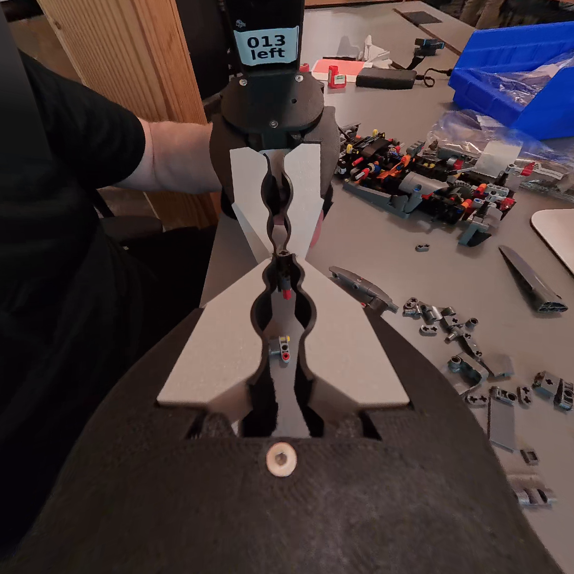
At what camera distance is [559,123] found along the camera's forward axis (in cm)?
39.5

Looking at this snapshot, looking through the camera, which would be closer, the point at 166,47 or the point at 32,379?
the point at 32,379

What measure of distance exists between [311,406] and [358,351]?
0.84 inches

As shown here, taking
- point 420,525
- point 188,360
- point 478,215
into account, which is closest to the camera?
point 420,525

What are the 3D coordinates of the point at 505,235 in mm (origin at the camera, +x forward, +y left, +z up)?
(302, -256, 61)

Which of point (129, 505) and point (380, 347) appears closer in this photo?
point (129, 505)

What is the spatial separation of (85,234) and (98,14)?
16.70 inches

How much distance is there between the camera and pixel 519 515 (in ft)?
0.155

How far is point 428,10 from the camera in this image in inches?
43.99

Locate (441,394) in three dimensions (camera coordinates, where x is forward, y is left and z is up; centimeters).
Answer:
(6.7, -4.0, -2.8)

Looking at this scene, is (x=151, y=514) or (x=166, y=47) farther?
(x=166, y=47)

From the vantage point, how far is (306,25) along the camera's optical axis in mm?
1038

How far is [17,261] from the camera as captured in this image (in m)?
0.200

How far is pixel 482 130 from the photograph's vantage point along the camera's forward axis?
15.86 inches

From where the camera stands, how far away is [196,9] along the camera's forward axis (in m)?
0.981

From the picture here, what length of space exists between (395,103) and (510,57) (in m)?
0.205

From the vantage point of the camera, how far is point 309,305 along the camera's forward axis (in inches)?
3.85

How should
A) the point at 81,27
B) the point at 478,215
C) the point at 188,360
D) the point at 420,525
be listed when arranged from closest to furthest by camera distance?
the point at 420,525 < the point at 188,360 < the point at 478,215 < the point at 81,27

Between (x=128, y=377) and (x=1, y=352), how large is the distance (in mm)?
198

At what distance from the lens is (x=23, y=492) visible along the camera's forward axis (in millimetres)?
206

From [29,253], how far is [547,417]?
0.426m

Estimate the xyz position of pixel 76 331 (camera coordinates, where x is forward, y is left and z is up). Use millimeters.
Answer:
(226, 188, -40)

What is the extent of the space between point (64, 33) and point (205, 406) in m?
0.691
